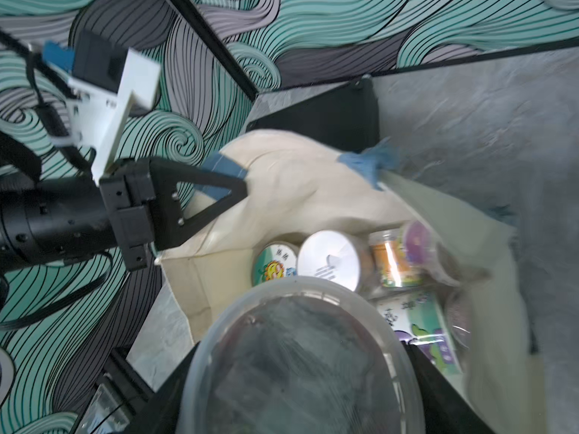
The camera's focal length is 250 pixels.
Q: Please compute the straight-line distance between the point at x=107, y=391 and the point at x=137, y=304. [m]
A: 0.167 m
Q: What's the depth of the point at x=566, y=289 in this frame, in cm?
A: 25.0 cm
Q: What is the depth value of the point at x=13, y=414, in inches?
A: 20.3 in
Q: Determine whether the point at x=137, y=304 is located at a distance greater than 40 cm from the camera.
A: yes
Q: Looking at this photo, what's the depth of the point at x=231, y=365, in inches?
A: 3.2 in
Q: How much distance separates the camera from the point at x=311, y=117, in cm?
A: 48.5 cm
